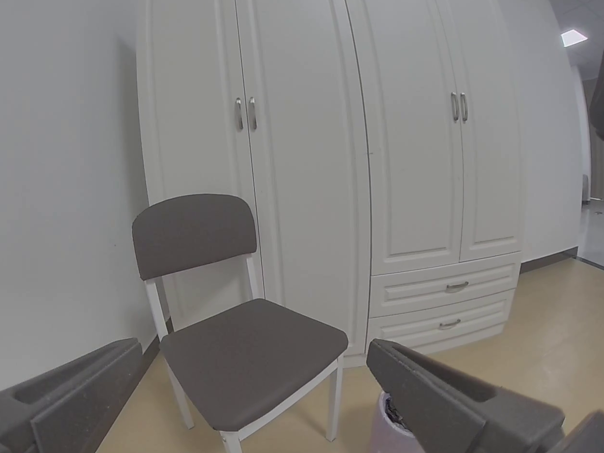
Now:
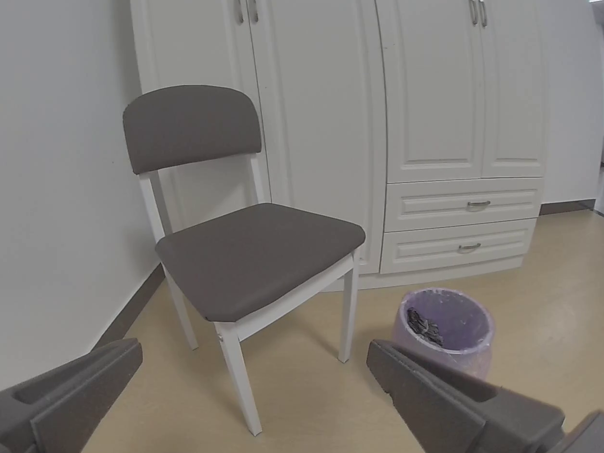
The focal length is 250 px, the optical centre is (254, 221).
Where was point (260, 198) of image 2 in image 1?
[254, 293]
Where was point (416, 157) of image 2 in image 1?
[398, 250]
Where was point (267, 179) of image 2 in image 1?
[261, 273]
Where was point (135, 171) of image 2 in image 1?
[143, 278]
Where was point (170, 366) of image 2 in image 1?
[168, 443]
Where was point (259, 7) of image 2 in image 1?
[258, 115]
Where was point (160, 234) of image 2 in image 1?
[163, 332]
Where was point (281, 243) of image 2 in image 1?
[274, 352]
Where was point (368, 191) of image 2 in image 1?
[353, 283]
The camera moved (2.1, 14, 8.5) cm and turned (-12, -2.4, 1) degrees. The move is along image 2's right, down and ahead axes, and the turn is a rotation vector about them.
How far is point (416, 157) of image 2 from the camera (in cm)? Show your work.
Same point in image 1: (398, 250)
Lens distortion: too large to triangulate
Depth by eye ~ 73.7 cm
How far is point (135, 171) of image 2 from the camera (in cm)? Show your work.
Same point in image 1: (143, 278)
Lens distortion: too large to triangulate
Depth by eye ~ 56.3 cm
